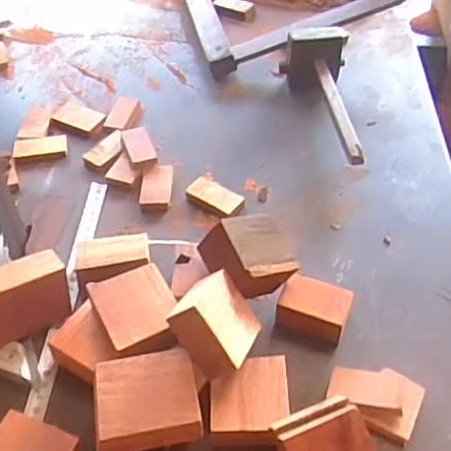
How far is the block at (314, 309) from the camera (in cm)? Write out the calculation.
Edges: (278, 297), (348, 319)
True size across the line of sight ≈ 5.9 cm
Apparent size = √((348 − 278)² + (319 − 297)²) = 73 px
Focal length ≈ 600 px
Depth = focal length × true size / apparent size = 600 × 5.9 / 73 = 48.5 cm
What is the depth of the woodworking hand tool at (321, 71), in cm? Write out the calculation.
Edges: (334, 26), (351, 164)
True size across the line of sight ≈ 15.2 cm
Apparent size = √((351 − 334)² + (164 − 26)²) = 139 px
Depth = focal length × true size / apparent size = 600 × 15.2 / 139 = 65.6 cm
